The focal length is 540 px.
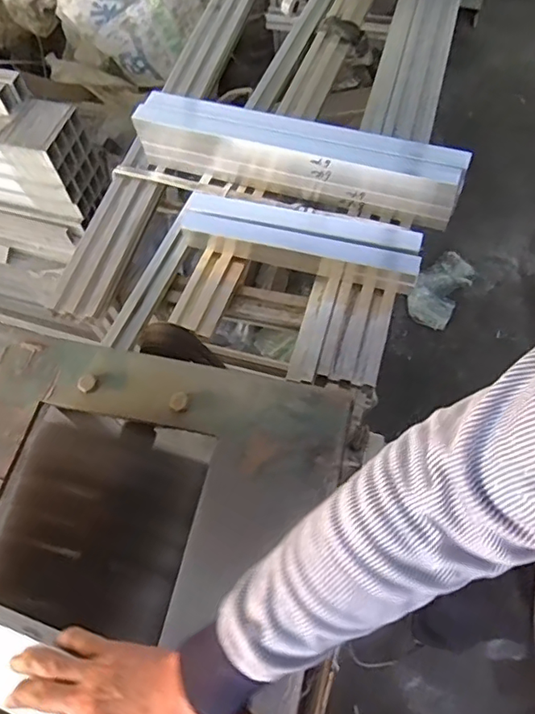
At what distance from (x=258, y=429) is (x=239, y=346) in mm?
853

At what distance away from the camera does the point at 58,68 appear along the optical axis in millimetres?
1724

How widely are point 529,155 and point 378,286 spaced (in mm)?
1286

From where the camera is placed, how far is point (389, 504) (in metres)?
0.367

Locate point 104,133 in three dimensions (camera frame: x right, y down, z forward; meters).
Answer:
(-0.550, -0.753, 1.829)

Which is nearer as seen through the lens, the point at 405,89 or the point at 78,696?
the point at 78,696

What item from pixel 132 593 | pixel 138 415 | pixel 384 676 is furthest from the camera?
pixel 384 676

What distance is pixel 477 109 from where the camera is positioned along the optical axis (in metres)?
1.807

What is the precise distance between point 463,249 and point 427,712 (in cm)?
121.1

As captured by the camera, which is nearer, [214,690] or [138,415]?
[214,690]

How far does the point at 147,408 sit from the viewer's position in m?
0.698

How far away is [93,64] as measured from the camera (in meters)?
1.741

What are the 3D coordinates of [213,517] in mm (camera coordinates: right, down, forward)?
(-64, 189, 639)

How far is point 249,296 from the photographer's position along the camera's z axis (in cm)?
102.0

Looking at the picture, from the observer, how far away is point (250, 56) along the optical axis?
1887 mm

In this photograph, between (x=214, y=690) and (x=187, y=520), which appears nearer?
(x=214, y=690)

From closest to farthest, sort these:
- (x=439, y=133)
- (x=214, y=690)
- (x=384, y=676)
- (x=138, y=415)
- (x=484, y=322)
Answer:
(x=214, y=690) → (x=138, y=415) → (x=384, y=676) → (x=484, y=322) → (x=439, y=133)

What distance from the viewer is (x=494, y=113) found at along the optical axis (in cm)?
185.4

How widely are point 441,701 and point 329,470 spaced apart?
0.806 meters

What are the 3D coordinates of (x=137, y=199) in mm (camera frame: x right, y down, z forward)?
(-263, -319, 1099)

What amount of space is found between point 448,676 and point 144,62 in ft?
5.985

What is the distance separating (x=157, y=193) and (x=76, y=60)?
0.975 metres

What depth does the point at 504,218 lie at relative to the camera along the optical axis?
1677 millimetres
